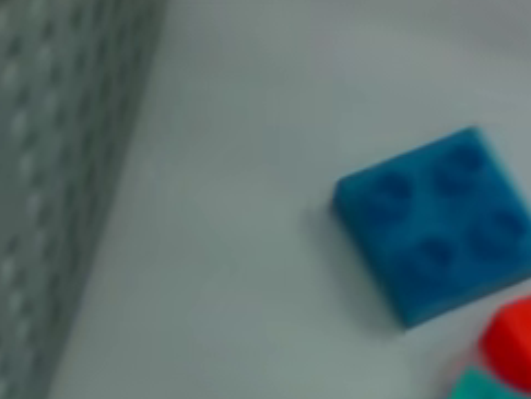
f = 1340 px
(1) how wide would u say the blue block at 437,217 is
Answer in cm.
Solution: 3.1 centimetres
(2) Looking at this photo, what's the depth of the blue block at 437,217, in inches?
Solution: 9.9 inches
